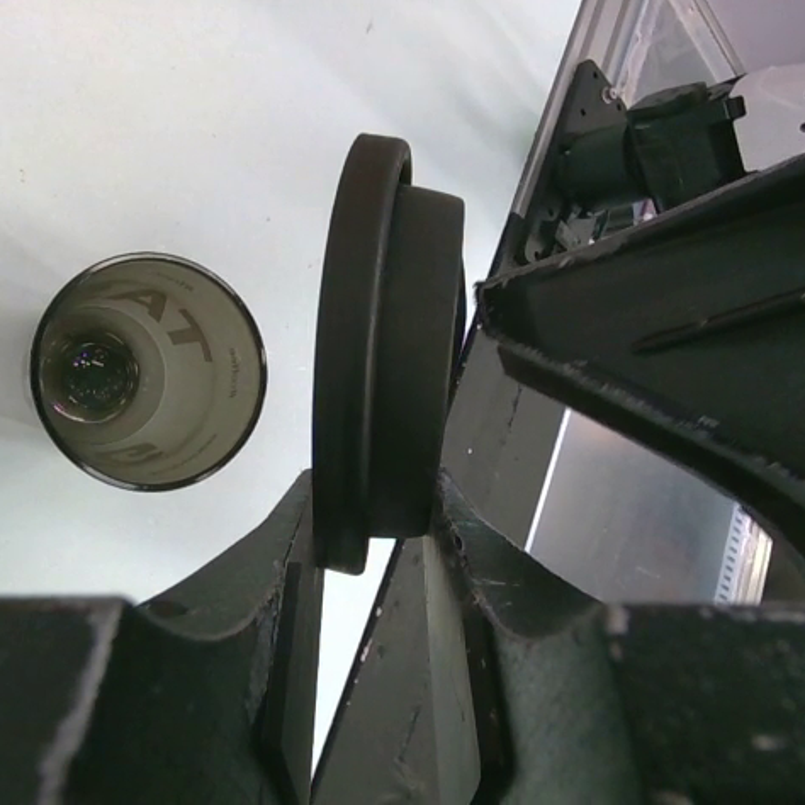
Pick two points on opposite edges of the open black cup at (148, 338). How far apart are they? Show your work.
Real size ~ 8.7 cm
Edges: (148, 255), (148, 491)
Apparent size = 491 - 255 = 236 px
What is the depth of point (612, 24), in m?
0.58
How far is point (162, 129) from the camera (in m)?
0.34
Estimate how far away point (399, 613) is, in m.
0.44
